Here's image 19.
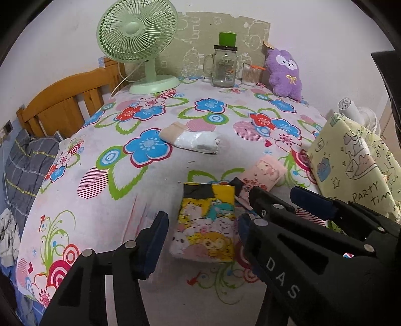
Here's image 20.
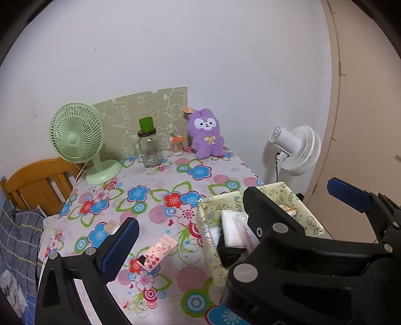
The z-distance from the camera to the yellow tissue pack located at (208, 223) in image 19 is 125 millimeters.
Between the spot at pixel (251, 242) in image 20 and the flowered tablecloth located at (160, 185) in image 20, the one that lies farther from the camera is the flowered tablecloth located at (160, 185) in image 20.
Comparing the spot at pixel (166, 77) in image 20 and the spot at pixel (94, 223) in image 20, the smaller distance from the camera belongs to the spot at pixel (94, 223) in image 20.
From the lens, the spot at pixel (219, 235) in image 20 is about 300 millimeters away.
